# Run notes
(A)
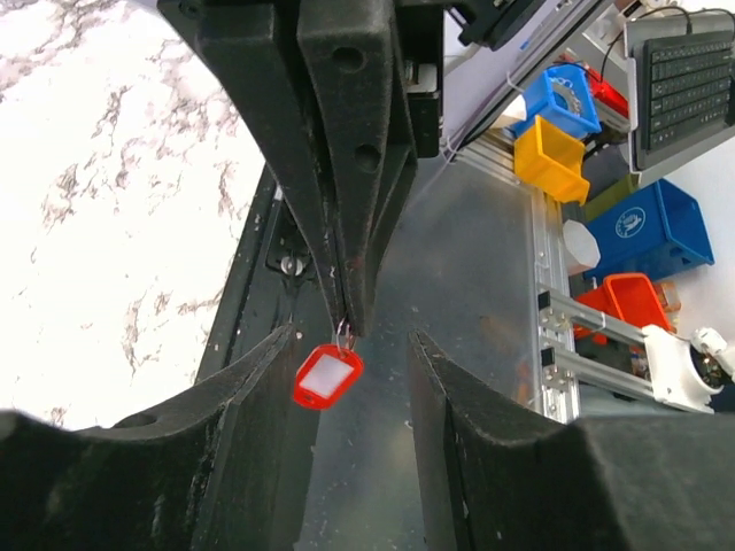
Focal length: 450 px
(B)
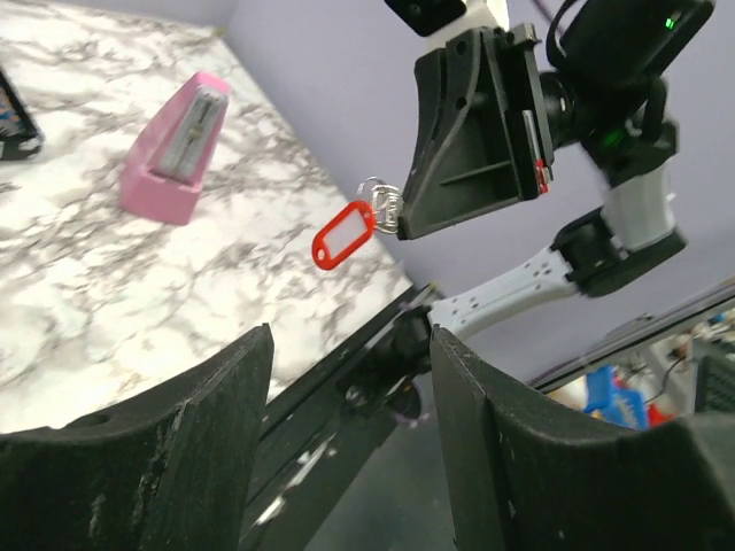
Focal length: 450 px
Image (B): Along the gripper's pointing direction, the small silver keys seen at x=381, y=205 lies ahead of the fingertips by ninety-eight millimetres.
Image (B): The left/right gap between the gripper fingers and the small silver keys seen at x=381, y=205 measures twelve millimetres to the right.
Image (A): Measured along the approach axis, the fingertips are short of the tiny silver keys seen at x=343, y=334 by eighteen millimetres.
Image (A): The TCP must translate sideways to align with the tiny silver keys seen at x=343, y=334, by four millimetres to the left.
